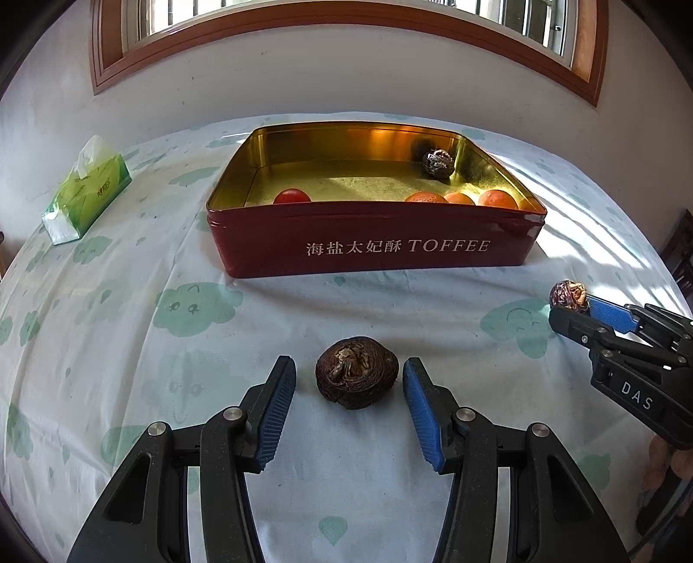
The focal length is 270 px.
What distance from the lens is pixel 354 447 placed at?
10.3 centimetres

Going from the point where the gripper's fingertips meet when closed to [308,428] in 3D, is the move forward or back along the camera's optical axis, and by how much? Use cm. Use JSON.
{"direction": "back", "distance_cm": 2.2}

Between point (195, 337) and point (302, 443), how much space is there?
0.084m

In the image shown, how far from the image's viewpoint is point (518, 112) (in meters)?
0.499

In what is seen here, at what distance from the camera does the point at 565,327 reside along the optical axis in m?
0.133

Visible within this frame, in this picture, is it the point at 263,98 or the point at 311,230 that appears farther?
the point at 263,98

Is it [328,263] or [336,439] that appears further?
[328,263]

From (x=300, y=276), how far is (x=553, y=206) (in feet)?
1.112

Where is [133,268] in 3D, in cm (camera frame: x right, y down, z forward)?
(-17.7, -2.0, 16.6)

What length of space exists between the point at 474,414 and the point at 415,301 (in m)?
0.091

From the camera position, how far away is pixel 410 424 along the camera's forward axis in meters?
0.110

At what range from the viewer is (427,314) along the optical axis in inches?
5.95

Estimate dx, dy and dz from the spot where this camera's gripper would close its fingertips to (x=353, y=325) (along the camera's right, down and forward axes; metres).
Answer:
(0.003, -0.017, 0.014)

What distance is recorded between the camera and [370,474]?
95 mm

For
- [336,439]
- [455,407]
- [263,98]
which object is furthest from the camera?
[263,98]

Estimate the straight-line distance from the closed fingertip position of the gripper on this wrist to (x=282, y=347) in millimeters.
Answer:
35

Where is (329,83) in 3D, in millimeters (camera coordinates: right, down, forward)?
(-44, -487, 480)

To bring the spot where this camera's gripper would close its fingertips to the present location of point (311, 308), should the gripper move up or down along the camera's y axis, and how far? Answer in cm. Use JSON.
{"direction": "up", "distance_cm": 2.6}

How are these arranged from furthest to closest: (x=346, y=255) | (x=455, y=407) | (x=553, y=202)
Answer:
(x=553, y=202)
(x=346, y=255)
(x=455, y=407)

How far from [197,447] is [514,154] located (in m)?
0.584

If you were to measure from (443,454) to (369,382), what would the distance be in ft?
0.157

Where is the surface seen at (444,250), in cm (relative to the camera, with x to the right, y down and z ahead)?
(6.3, -2.7, 16.4)

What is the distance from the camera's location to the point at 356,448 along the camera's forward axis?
10.3 centimetres

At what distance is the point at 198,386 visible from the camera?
116 mm

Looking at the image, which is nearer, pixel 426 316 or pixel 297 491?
pixel 297 491

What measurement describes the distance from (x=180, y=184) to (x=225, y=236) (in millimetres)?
201

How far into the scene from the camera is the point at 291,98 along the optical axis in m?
0.501
